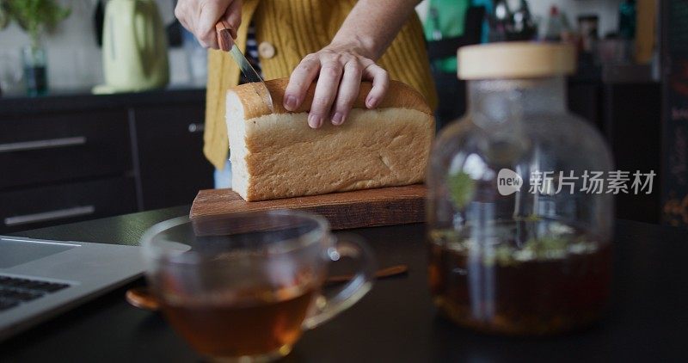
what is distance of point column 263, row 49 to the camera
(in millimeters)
It's 1456 mm away.
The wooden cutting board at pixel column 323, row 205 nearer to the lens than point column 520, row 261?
No
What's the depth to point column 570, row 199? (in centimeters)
It's about 89 cm away.
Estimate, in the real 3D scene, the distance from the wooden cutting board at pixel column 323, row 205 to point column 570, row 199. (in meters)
About 0.30 m.
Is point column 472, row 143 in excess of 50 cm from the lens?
Yes
